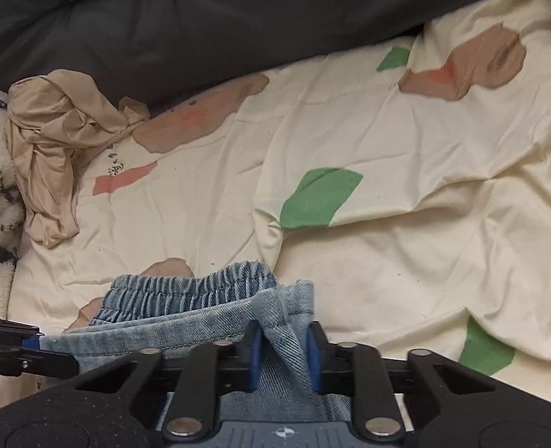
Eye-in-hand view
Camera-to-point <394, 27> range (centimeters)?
roughly 33.7 cm
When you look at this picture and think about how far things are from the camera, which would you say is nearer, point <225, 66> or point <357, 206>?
point <357, 206>
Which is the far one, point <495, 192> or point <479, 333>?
point <495, 192>
